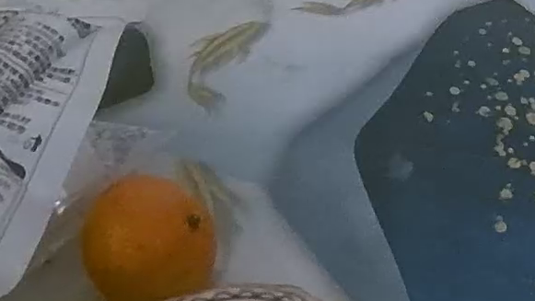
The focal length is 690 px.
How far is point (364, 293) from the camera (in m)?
0.19
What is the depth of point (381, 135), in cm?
22.0
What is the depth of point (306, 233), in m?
0.20
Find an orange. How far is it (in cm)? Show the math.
Pixel: (150, 240)
Endpoints: (80, 252), (216, 224)
Size in pixels = sqrt((216 - 80)**2 + (252 - 224)**2) = 139 px
Real size ~ 3.5 cm
Depth = focal length * real size / size in pixels = 690 * 3.5 / 139 = 17.4 cm
